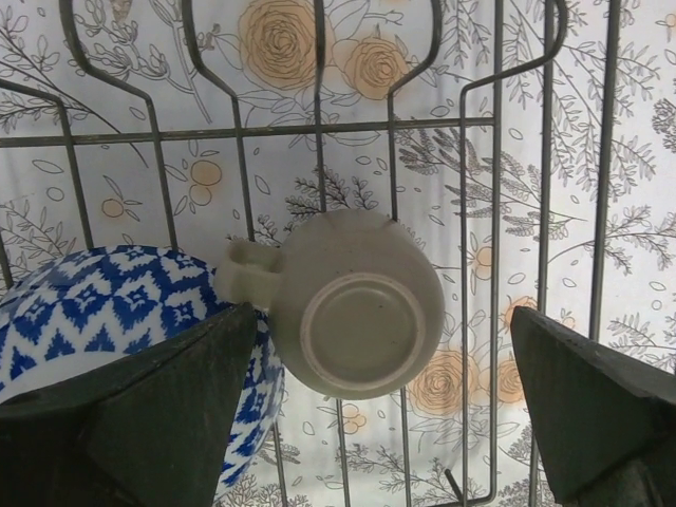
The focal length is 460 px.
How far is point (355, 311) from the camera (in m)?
0.142
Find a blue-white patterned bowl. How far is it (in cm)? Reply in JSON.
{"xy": [94, 307], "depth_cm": 14.5}
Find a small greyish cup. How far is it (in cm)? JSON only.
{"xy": [359, 307], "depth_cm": 14.2}
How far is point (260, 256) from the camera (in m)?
0.159
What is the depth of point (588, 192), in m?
0.233
